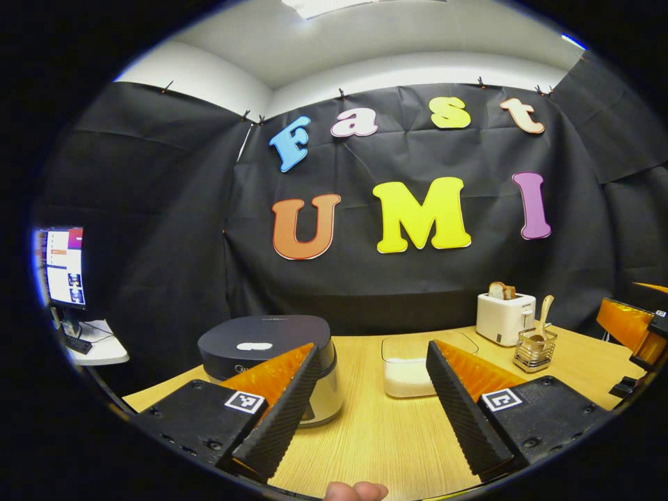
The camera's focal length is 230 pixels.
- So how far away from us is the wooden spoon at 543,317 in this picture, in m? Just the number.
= 0.278
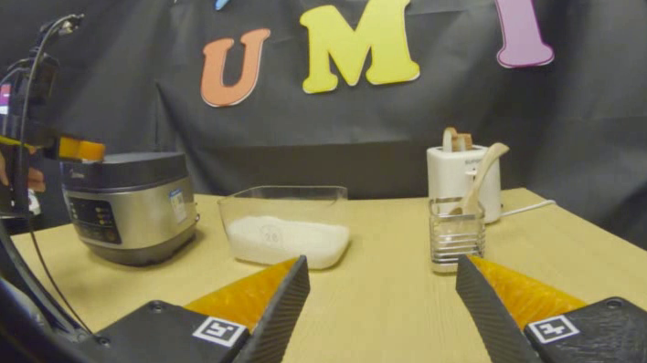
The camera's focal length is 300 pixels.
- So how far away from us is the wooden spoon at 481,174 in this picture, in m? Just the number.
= 0.419
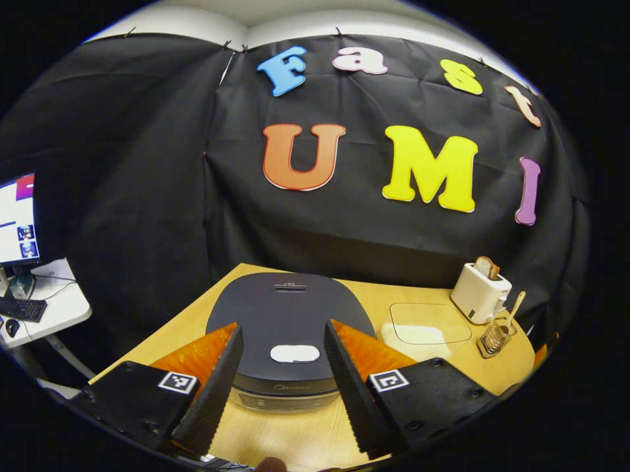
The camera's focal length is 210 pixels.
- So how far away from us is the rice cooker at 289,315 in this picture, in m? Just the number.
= 0.228
